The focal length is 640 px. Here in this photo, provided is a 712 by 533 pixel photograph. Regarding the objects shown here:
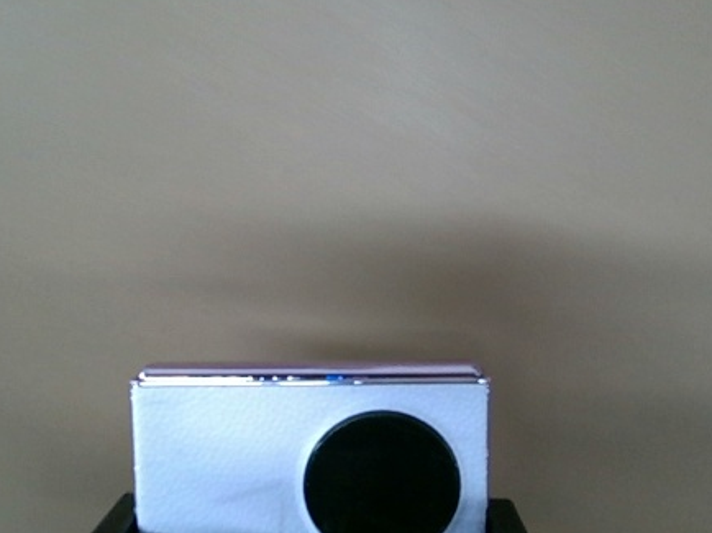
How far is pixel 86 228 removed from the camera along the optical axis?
230 mm

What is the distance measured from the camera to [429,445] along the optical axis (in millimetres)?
125

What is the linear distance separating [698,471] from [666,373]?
0.037 meters

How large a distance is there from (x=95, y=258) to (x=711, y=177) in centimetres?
21.1

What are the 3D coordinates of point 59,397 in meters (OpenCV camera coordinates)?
(-0.114, 0.050, 0.242)

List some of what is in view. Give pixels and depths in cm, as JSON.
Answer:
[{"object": "lavender-white phone", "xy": [312, 507], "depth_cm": 12.5}]

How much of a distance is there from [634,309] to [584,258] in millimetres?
24

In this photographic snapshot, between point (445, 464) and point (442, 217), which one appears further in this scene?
point (442, 217)

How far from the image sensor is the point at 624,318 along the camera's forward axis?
0.687ft

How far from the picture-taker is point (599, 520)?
0.726 ft

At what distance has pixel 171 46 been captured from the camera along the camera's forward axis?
216 mm

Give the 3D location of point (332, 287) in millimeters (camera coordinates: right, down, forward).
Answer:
(-8, 7, 221)

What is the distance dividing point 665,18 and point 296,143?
0.399 ft

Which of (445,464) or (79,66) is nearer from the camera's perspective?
(445,464)

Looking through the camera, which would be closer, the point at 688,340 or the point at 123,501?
the point at 123,501

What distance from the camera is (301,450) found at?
0.127 meters

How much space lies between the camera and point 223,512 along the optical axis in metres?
0.128

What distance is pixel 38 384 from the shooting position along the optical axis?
24.3cm
